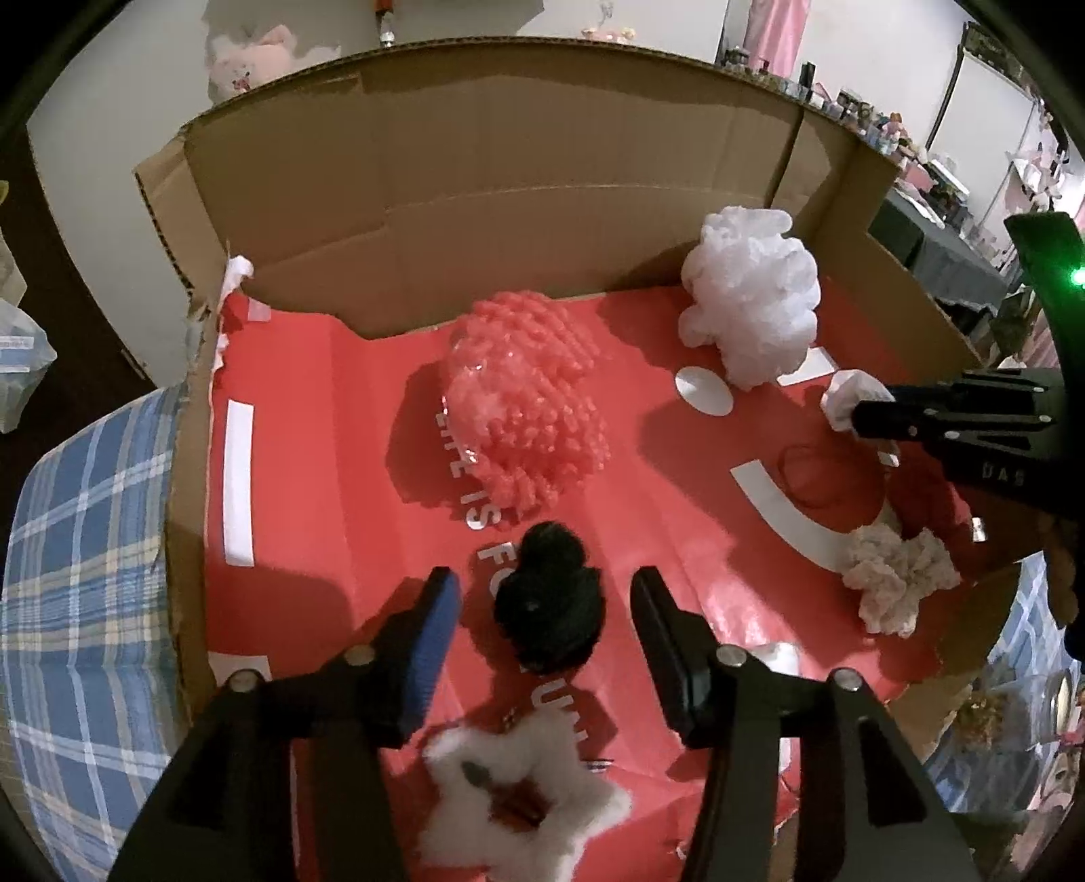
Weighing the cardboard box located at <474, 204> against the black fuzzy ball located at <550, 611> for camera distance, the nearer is the black fuzzy ball.
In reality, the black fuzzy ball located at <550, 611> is 3 centimetres wide.
